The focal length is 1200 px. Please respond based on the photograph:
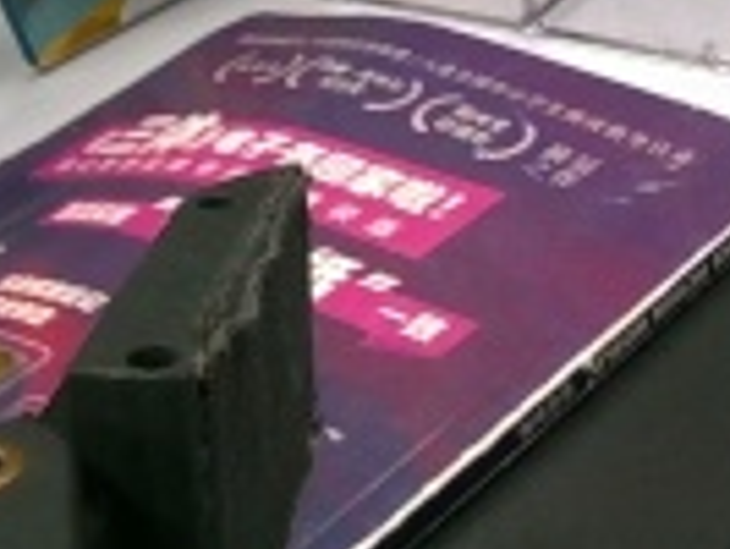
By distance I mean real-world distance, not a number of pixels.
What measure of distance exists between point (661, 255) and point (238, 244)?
0.12 m

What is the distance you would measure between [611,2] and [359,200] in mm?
168

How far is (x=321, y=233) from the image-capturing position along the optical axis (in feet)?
0.72

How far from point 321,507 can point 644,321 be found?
6.0 centimetres

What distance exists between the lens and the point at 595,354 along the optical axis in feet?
0.60

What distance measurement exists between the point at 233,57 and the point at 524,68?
8.3cm

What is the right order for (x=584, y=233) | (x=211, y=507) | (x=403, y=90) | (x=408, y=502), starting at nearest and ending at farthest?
1. (x=211, y=507)
2. (x=408, y=502)
3. (x=584, y=233)
4. (x=403, y=90)

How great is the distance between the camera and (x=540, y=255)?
20.3 centimetres

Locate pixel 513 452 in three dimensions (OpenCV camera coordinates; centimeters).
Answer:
(2.2, 2.6, 17.6)

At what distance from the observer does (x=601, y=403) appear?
0.18m

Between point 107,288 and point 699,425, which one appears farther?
point 107,288

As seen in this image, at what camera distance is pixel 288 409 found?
96mm

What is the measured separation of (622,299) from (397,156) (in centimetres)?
6.3

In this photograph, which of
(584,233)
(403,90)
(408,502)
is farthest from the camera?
(403,90)

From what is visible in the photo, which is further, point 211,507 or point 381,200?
point 381,200

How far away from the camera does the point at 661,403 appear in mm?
181

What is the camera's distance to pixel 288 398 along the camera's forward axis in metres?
0.10

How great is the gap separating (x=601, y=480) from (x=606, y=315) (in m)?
0.03

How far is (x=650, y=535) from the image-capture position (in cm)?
16.3

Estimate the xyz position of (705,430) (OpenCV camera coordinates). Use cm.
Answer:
(5.1, 2.3, 17.5)

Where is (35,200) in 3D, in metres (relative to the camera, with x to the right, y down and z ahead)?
(-0.070, -0.016, 0.265)

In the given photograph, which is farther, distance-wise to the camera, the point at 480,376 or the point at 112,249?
the point at 112,249

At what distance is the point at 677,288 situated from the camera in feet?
0.63
